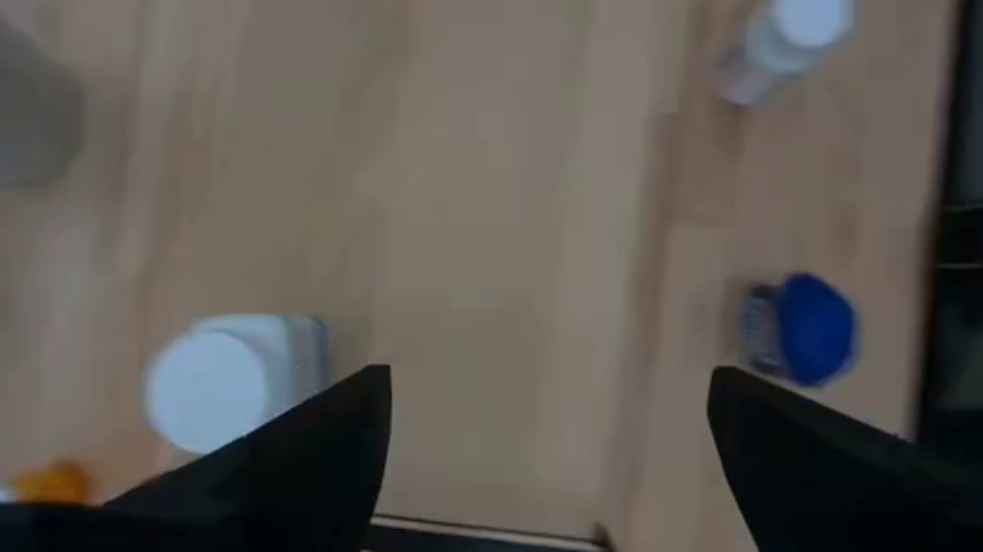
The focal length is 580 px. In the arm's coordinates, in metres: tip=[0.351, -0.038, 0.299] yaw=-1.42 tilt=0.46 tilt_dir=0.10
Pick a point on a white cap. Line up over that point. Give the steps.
White cap: at (211, 389)
Spot straight below the gripper: (524, 375)
Offset right in the image ≈ -0.101 m
Offset up in the image ≈ -0.001 m
Image right, in the arm's axes = (cos(yaw), sin(yaw)) = (cos(-1.42), sin(-1.42)) = (0.150, -0.989)
Image up, in the arm's axes = (-sin(yaw), cos(yaw)) = (0.989, 0.150)
Move = offset right · image right + offset up · image up = -0.101 · (0.150, -0.989) + (-0.001) · (0.989, 0.150) = (-0.016, 0.100) m
Goal = tip + move = (0.351, -0.038) + (-0.016, 0.100) = (0.335, 0.062) m
Length of the move = √((-0.016)² + 0.100²) = 0.101 m
Lined up to begin with (within 0.02 m)? 0.101 ≥ 0.02, so no
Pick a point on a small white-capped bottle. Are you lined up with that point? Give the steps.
Small white-capped bottle: at (798, 27)
Spot straight below the gripper: (524, 375)
Offset right in the image ≈ 0.166 m
Offset up in the image ≈ 0.202 m
Image right, in the arm's axes = (cos(yaw), sin(yaw)) = (cos(-1.42), sin(-1.42)) = (0.150, -0.989)
Image up, in the arm's axes = (-sin(yaw), cos(yaw)) = (0.989, 0.150)
Move = offset right · image right + offset up · image up = 0.166 · (0.150, -0.989) + 0.202 · (0.989, 0.150) = (0.225, -0.134) m
Goal = tip + move = (0.351, -0.038) + (0.225, -0.134) = (0.576, -0.172) m
Length of the move = √(0.225² + (-0.134)²) = 0.262 m
Lined up (within 0.02 m)? 0.262 ≥ 0.02, so no
